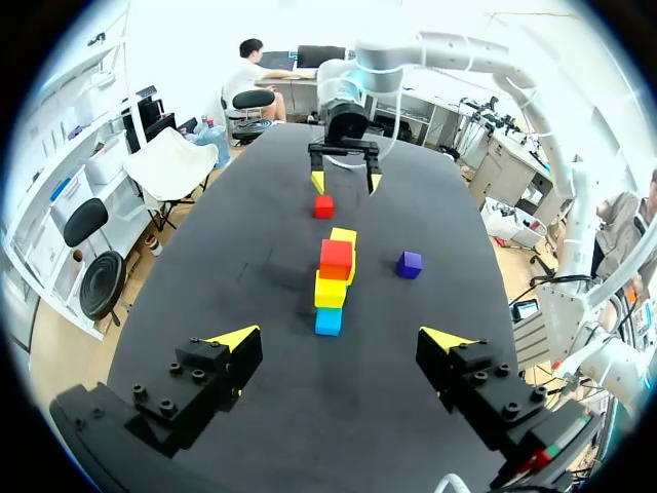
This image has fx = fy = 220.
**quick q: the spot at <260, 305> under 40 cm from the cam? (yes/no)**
Yes.

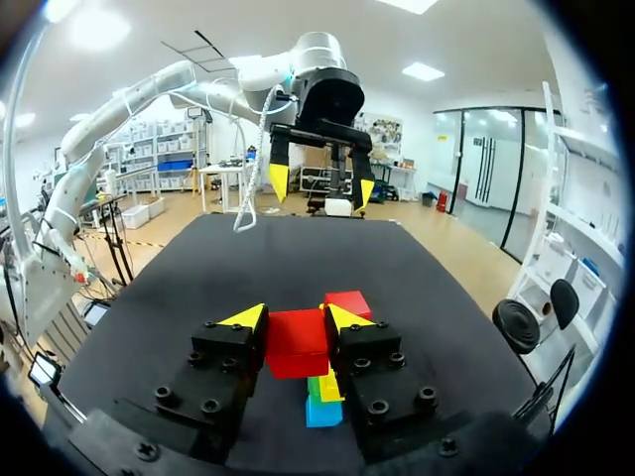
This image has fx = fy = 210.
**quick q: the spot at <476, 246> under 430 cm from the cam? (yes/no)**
Yes.

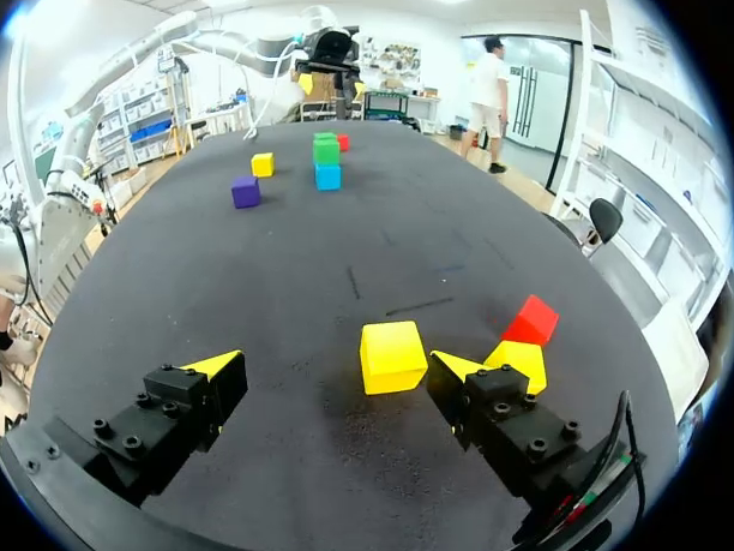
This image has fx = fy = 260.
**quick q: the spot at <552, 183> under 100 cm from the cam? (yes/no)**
No.

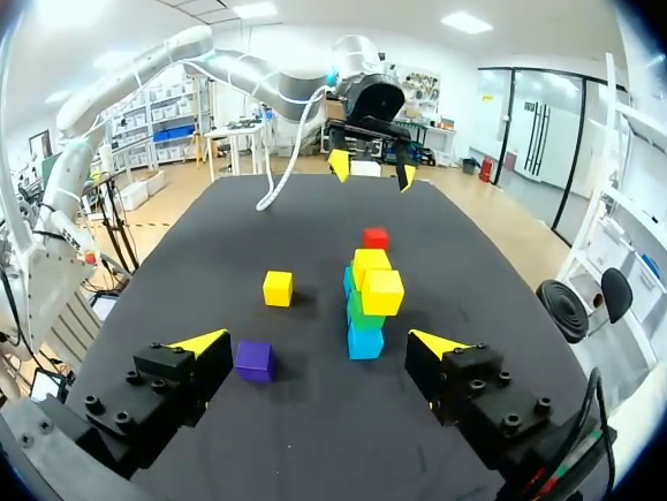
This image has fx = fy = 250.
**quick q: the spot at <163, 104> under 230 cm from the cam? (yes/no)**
No.

